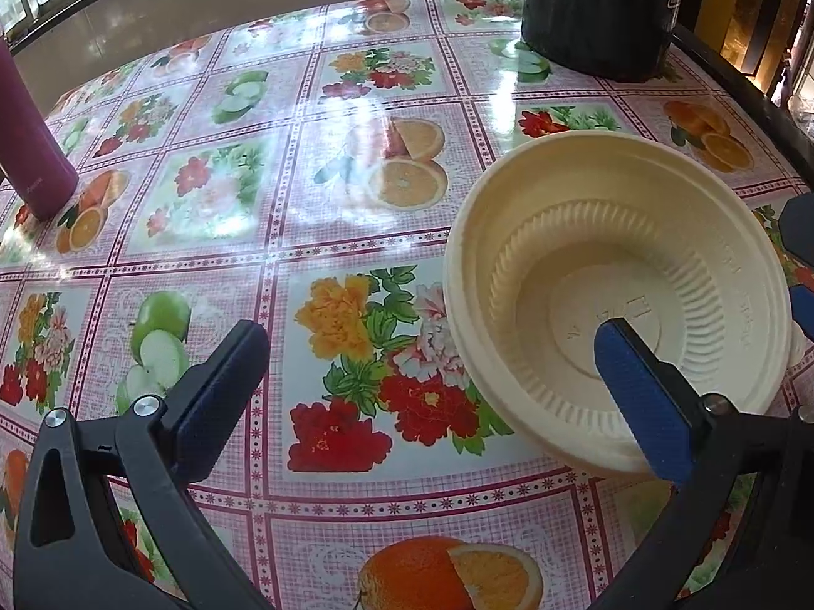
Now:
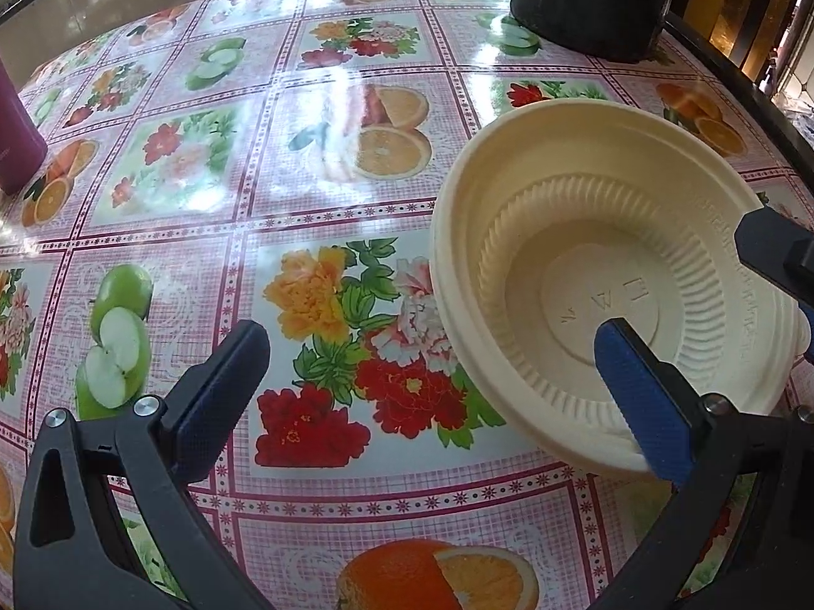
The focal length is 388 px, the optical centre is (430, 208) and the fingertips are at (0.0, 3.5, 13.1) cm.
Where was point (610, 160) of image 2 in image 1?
[615, 185]
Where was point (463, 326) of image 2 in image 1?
[470, 343]
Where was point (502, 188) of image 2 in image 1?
[513, 216]
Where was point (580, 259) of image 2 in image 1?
[586, 279]
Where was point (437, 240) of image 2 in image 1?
[449, 265]
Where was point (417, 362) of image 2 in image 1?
[434, 378]
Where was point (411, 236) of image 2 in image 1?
[429, 263]
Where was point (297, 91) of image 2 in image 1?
[320, 124]
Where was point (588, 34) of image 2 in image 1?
[596, 56]
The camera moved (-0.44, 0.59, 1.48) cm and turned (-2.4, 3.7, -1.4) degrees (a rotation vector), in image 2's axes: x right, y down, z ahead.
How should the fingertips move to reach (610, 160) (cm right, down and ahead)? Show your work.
Match in image 1: (615, 185)
Lens distortion: small
With the camera's turn undone = (615, 185) rotated by (2.4, -3.7, 1.4) degrees = (586, 174)
Disparity in x = 586 - 610 = -24 px
Pixels from centre = 586 - 430 = 156 px
Depth = (focal length * move right - pixels from centre * move ahead) / disparity = (388 * (-0.44) - 156 * 1.48) / (-24) = (-170.72 - 230.88) / (-24) = -401.6 / (-24) = 16.7 cm
Right of the camera ~ 8.4 cm
Down from the camera ~ -2.3 cm
From the fingertips = (right, down, depth) - fingertips = (8.4, -2.3, 16.7) - (0.0, 3.5, 13.1) = (8.4, -5.8, 3.6) cm
Between the fingers? no
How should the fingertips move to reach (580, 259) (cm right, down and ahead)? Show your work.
Match in image 1: (586, 279)
Lens distortion: too large to triangulate
Depth ~ 15.7 cm
Right of the camera ~ 6.4 cm
Down from the camera ~ 2.2 cm
From the fingertips = (right, down, depth) - fingertips = (6.4, 2.2, 15.7) - (0.0, 3.5, 13.1) = (6.4, -1.3, 2.6) cm
Between the fingers? no
